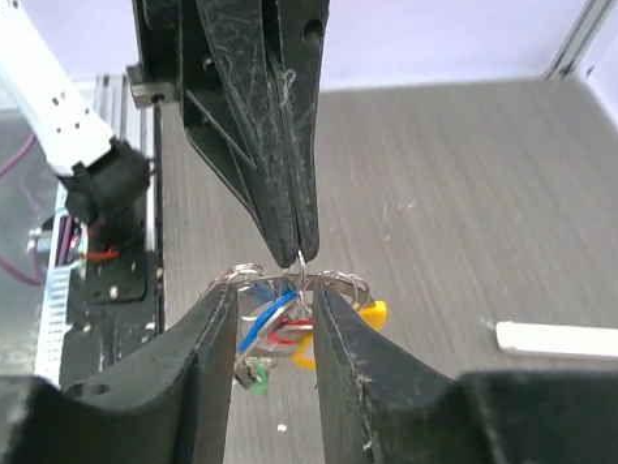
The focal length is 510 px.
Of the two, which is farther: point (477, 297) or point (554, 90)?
point (554, 90)

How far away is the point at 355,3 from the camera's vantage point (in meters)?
0.780

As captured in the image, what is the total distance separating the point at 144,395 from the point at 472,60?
95.3cm

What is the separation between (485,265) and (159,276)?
15.92 inches

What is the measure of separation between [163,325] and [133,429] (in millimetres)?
553

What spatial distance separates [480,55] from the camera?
0.903 metres

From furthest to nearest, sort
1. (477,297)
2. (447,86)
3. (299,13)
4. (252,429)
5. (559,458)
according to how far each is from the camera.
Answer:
(447,86) → (477,297) → (252,429) → (299,13) → (559,458)

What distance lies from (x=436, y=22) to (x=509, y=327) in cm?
51.1

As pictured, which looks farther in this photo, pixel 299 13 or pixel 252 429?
pixel 252 429

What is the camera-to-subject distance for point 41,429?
0.035 m

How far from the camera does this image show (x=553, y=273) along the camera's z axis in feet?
2.158

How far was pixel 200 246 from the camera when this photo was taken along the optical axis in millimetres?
635

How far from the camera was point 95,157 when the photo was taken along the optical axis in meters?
0.502

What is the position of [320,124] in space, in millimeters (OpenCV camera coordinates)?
(16, -163, 781)

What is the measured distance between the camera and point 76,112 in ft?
1.593

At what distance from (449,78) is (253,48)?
777 mm

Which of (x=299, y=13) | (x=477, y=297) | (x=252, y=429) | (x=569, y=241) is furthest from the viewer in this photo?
(x=569, y=241)

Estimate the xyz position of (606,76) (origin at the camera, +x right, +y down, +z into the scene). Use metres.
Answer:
(0.490, -0.257, 0.864)

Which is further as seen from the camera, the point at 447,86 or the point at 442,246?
the point at 447,86

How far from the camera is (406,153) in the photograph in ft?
2.493

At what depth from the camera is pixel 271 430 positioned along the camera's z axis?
516 mm

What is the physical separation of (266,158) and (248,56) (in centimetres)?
3.4

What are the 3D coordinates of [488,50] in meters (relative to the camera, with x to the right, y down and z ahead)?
(0.309, -0.314, 0.897)
